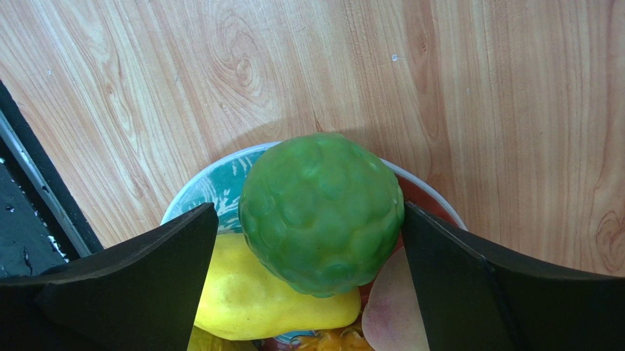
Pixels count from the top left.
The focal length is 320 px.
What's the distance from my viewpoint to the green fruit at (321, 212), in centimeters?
12

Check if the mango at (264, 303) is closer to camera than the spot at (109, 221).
Yes

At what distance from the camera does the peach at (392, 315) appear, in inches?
5

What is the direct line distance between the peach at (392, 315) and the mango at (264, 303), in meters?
0.07

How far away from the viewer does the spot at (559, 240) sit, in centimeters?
20

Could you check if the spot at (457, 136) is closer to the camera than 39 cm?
Yes

